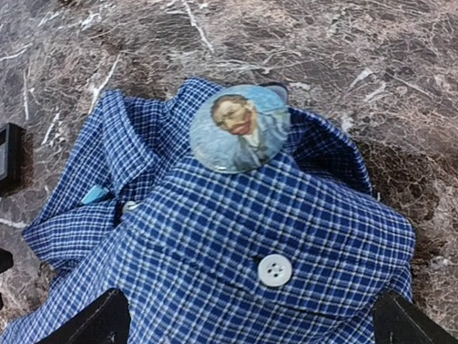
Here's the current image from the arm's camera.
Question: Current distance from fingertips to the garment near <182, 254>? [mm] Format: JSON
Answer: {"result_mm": 46}

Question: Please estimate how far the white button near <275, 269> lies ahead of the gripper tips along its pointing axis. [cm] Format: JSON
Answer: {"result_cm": 3.1}

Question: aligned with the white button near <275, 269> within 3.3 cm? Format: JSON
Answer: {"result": true}

